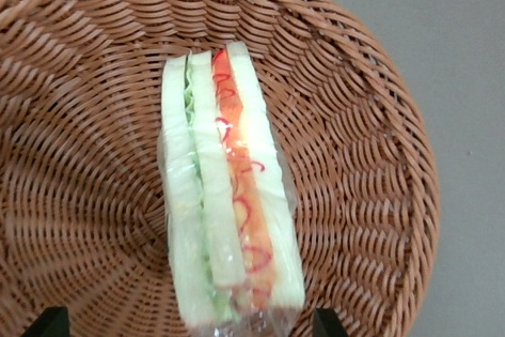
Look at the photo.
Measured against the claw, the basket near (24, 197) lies left.
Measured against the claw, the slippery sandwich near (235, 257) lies right.
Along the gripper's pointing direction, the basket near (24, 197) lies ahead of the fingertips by 4 inches.
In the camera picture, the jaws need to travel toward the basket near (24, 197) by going up.
